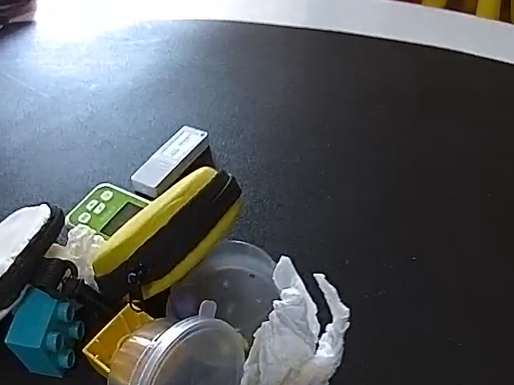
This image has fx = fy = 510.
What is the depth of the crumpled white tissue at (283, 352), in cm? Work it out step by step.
Real size: about 3.6 cm
Edges: (251, 343), (336, 369)
Size in pixels = sqrt((336 - 251)^2 + (369 - 343)^2) = 89 px
Distance = focal length * real size / size in pixels = 510 * 3.6 / 89 = 20.6 cm
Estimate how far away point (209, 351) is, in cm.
18.6
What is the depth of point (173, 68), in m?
0.395
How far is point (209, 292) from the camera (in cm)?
22.3
